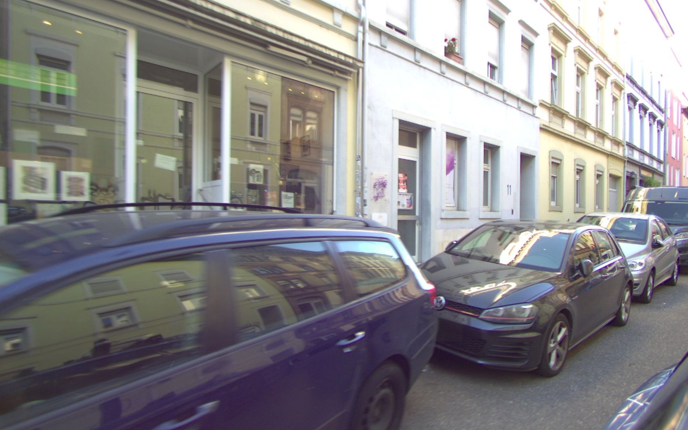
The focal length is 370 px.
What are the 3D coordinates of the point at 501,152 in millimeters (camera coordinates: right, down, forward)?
(4631, -1778, 11015)

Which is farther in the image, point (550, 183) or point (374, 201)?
point (550, 183)

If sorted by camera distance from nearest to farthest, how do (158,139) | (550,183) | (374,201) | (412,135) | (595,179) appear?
(374,201)
(412,135)
(158,139)
(550,183)
(595,179)

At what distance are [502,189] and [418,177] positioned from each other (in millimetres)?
3574

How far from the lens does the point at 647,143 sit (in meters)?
23.6

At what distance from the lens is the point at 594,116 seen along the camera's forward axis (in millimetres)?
16838

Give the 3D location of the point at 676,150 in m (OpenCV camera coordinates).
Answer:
(26.80, -5.01, 30.32)

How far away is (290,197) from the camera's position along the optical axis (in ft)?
23.2

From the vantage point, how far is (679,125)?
31.1m

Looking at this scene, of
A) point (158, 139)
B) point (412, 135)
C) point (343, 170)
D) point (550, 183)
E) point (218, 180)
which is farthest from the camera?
point (550, 183)

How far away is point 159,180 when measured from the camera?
1002cm

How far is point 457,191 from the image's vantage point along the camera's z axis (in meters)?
10.00

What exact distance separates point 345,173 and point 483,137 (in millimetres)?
5157

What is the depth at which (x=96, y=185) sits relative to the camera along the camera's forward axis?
4.77m

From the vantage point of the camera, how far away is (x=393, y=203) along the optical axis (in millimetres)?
7885

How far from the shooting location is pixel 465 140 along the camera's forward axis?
9844 millimetres

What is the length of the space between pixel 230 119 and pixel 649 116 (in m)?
28.5

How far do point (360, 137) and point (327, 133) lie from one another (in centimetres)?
67

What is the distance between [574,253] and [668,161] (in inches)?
1269

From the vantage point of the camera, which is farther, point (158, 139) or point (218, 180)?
point (158, 139)

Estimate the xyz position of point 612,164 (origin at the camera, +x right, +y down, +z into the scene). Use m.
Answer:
(13.16, -2.41, 18.38)

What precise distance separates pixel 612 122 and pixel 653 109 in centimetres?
938

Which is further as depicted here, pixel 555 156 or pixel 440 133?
pixel 555 156
